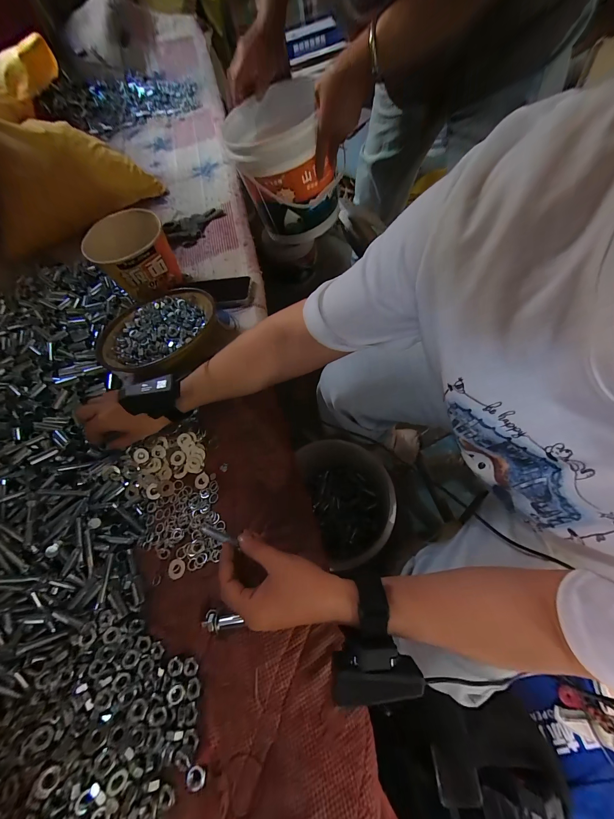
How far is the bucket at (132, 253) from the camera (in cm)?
56.1
